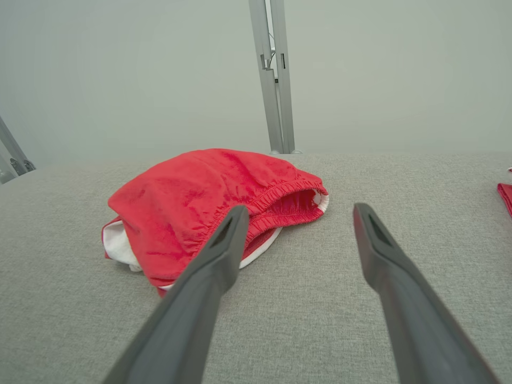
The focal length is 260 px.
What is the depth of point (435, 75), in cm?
62.3
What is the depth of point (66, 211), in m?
0.367
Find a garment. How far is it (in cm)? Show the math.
Position in the image: (200, 207)
Endpoints: (104, 249), (314, 175)
Span in pixels = √((314 - 104)² + (249 - 175)²) = 223 px
Actual span ≈ 22.4 cm
Depth = focal length · actual span / span in pixels = 260 · 22.4 / 223 = 26.1 cm
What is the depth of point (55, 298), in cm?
24.8
